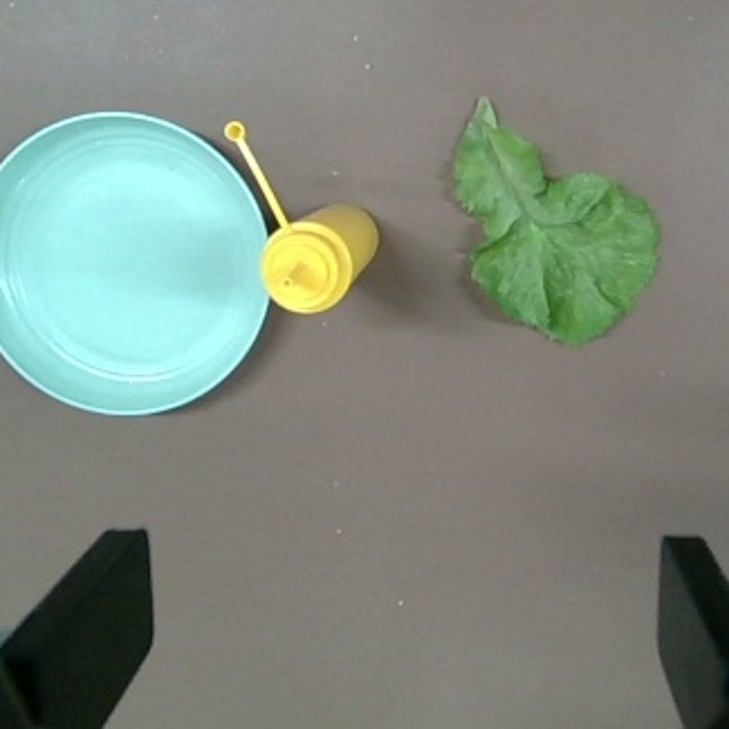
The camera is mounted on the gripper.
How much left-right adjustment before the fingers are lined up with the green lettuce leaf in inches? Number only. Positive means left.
-3.1
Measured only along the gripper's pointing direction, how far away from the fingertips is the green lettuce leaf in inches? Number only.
16.2
